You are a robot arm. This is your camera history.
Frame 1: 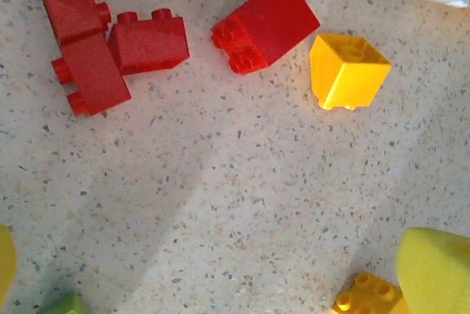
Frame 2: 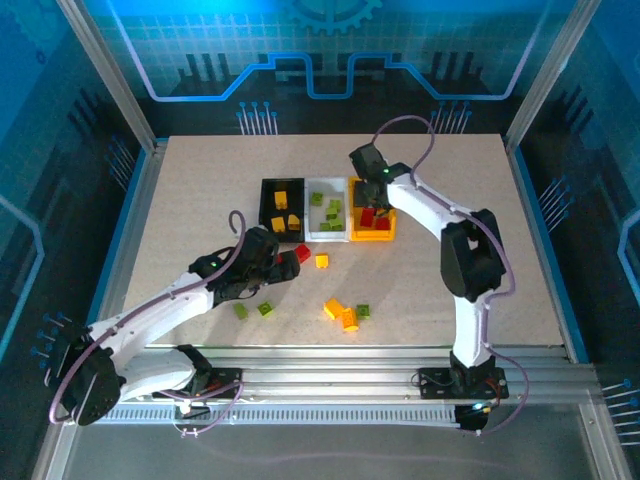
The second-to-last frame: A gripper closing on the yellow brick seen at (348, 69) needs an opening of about 0.042 meters.
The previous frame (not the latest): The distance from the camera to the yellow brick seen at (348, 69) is 0.203 meters.
